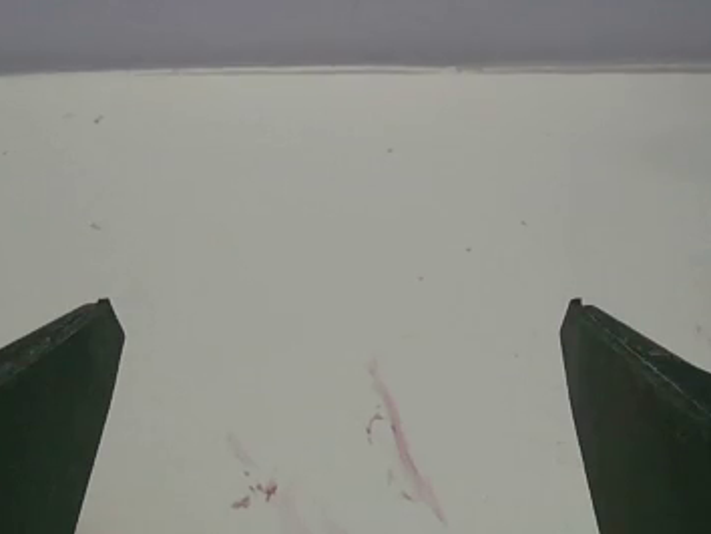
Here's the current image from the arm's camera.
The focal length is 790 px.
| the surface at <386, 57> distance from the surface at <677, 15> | 319 millimetres |
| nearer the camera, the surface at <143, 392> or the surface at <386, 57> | the surface at <143, 392> |
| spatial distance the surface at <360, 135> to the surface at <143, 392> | 306 millimetres |
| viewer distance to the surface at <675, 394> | 98 millimetres |
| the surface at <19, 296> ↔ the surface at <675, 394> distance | 467 millimetres |
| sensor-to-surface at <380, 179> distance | 623 millimetres |
